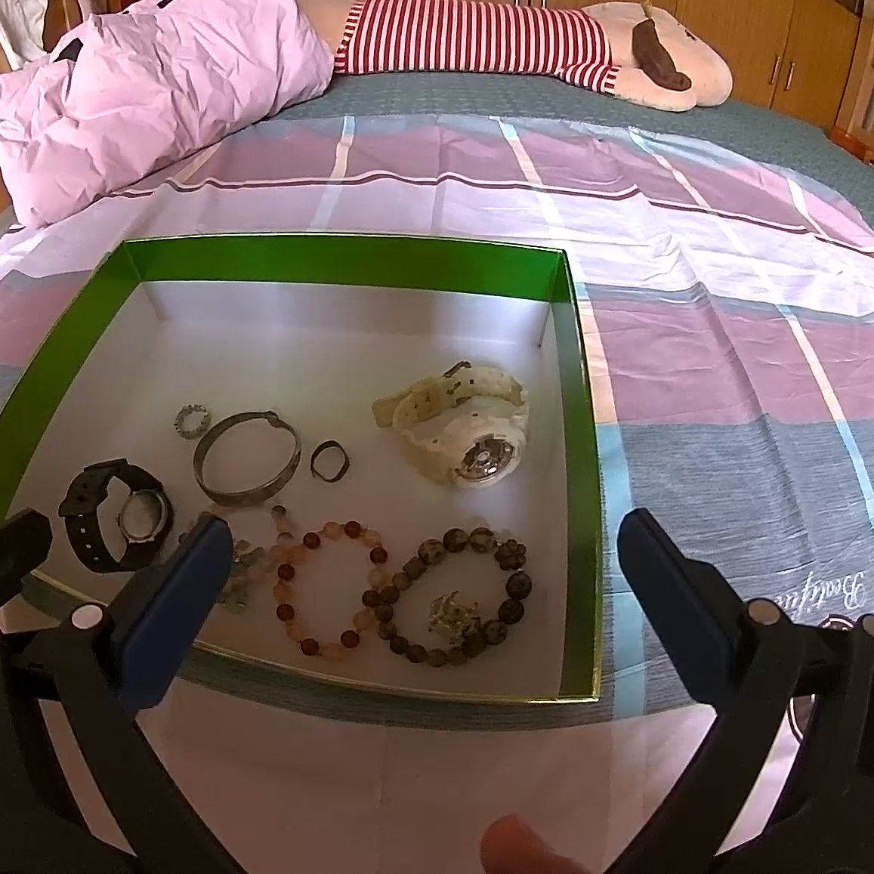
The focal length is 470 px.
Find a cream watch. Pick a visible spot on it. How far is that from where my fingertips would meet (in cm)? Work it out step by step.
Where the fingertips would meet: at (431, 512), depth ≈ 12.9 cm
Cream watch: at (461, 433), depth ≈ 19.4 cm
Forward = object depth − fingertip depth = 19.4 − 12.9 = 6.5 cm
Right of the fingertips ≈ 1.3 cm
Down from the fingertips ≈ -1.6 cm
Straight-line distance = √(forward² + right² + down²) = √(6.5² + 1.3² + (-1.6)²) = 6.8 cm
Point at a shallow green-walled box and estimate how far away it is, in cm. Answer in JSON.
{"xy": [344, 259], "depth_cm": 24.2}
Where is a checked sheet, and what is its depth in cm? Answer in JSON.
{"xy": [774, 344], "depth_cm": 27.8}
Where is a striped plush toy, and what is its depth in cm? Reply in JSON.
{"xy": [511, 44], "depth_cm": 69.4}
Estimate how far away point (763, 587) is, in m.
0.17
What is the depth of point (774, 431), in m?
0.23
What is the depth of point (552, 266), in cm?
23.1
